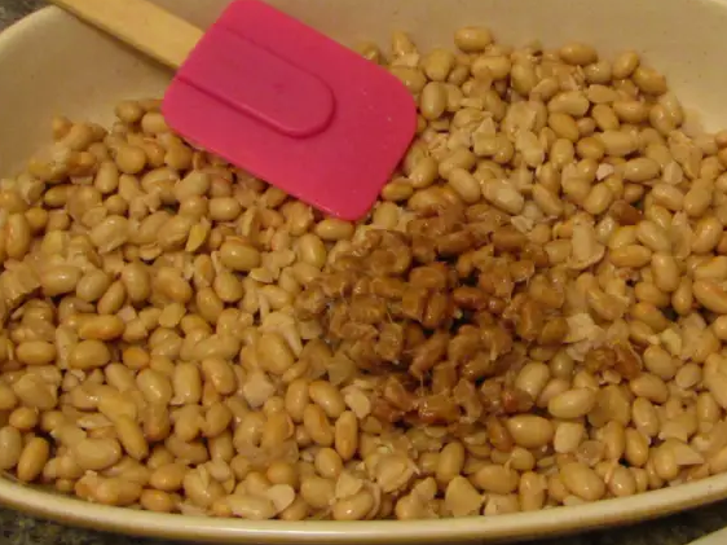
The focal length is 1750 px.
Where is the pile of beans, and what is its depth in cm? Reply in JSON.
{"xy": [401, 313], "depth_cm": 49.2}
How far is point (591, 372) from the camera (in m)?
0.51
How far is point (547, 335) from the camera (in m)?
0.50
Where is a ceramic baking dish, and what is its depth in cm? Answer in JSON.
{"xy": [351, 13], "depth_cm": 54.6}
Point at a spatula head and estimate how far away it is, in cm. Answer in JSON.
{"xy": [292, 108], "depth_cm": 52.5}
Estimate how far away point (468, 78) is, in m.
0.56
